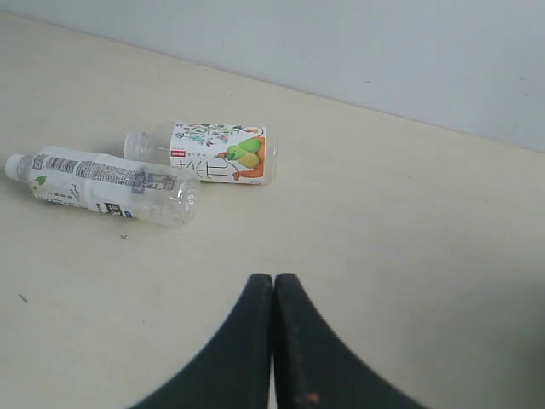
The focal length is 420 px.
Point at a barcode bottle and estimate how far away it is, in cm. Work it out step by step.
Pixel: (105, 183)
Edge pixels: (95, 210), (106, 154)
Apparent span = sqrt((106 - 95)^2 + (210 - 154)^2) = 57 px
Physical span ≈ 6.1 cm
Depth = focal length * physical span / apparent span = 420 * 6.1 / 57 = 44.9 cm
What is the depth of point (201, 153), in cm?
48.5
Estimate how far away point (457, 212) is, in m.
0.521
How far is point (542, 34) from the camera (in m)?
0.515
